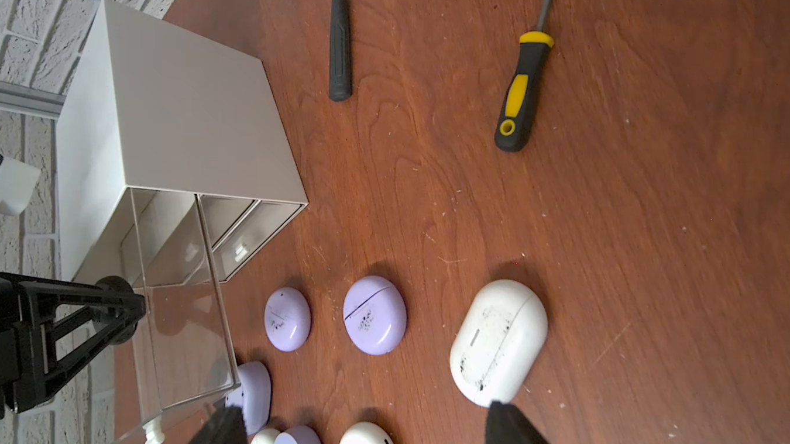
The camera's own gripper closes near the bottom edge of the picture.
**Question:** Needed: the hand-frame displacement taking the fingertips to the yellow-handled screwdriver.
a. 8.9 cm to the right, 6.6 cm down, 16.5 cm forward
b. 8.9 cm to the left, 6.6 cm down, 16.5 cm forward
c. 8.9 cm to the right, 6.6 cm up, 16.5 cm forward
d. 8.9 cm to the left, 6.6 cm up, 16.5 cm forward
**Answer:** c

